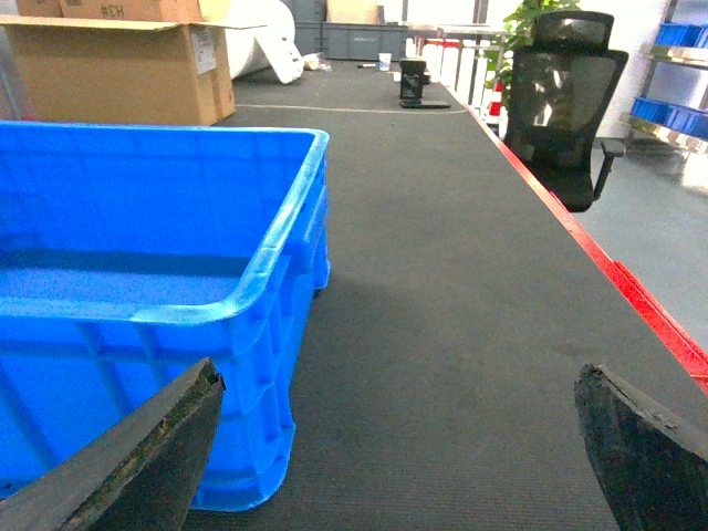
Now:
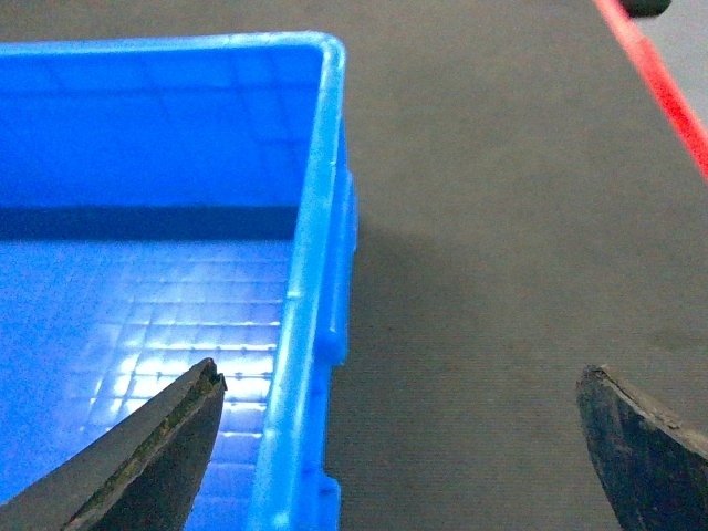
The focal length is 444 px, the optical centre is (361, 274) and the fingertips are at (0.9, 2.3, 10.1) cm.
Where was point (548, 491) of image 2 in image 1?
[469, 441]
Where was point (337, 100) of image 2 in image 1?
[318, 160]
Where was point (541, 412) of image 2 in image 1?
[466, 389]
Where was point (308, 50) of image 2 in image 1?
[305, 135]
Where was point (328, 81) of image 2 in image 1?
[314, 149]
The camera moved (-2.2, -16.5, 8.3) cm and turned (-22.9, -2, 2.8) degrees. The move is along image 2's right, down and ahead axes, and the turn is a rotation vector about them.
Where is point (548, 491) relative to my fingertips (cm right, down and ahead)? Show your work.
Same point in image 1: (469, 441)
Lens distortion: small
With the camera's turn undone = (469, 441) rotated by (22.9, 2, -2.8) degrees = (482, 251)
Disparity in y = 251 - 491 = -240 px
Pixels from centre = 251 - 274 = -23 px
Depth = (focal length * move down - pixels from centre * move ahead) / disparity = (444 * (-16.5) - (-23) * 8.3) / (-240) = (-7326 - (-190.9)) / (-240) = -7135.1 / (-240) = 29.7 cm
Right of the camera = (x - centre x) * depth / focal length = (548 - 361) * 29.7 / 444 = 12.5 cm
Down from the camera = (y - centre y) * depth / focal length = (491 - 274) * 29.7 / 444 = 14.5 cm
Offset = (right, down, depth) - fingertips = (12.5, 14.5, 29.7) - (0.9, 2.3, 10.1) = (11.6, 12.2, 19.6) cm
Would closing now pinch that exact spot? no
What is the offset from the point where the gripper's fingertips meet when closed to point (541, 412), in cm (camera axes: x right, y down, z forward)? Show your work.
Same point in image 1: (466, 389)
Lens distortion: small
With the camera's turn undone = (466, 389) rotated by (22.9, 2, -2.8) degrees = (482, 203)
Disparity in y = 203 - 412 = -209 px
Pixels from centre = 203 - 274 = -71 px
Depth = (focal length * move down - pixels from centre * move ahead) / disparity = (444 * (-16.5) - (-71) * 8.3) / (-209) = (-7326 - (-589.3)) / (-209) = -6736.7 / (-209) = 32.2 cm
Right of the camera = (x - centre x) * depth / focal length = (541 - 361) * 32.2 / 444 = 13.1 cm
Down from the camera = (y - centre y) * depth / focal length = (412 - 274) * 32.2 / 444 = 10.0 cm
Offset = (right, down, depth) - fingertips = (13.1, 10.0, 32.2) - (0.9, 2.3, 10.1) = (12.2, 7.7, 22.1) cm
Would closing now pinch that exact spot? no
